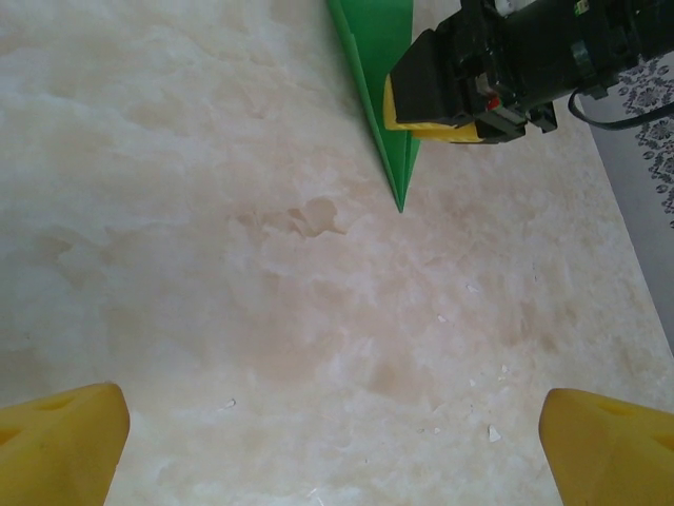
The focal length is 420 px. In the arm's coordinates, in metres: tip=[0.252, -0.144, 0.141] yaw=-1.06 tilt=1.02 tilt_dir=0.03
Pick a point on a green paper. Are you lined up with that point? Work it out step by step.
Green paper: pixel (373, 26)
Spot straight below the gripper: (165, 417)
Offset right in the image ≈ 0.106 m
Offset up in the image ≈ 0.296 m
Image right, in the arm's axes = (cos(yaw), sin(yaw)) = (cos(-1.06), sin(-1.06)) = (0.489, -0.872)
Image up, in the arm's axes = (-sin(yaw), cos(yaw)) = (0.872, 0.489)
Move = offset right × image right + offset up × image up = 0.106 × (0.489, -0.872) + 0.296 × (0.872, 0.489) = (0.310, 0.052) m
Goal = tip + move = (0.252, -0.144) + (0.310, 0.052) = (0.562, -0.092) m
Length of the move = √(0.310² + 0.052²) = 0.314 m
Lined up (within 0.02 m)? 0.314 ≥ 0.02, so no
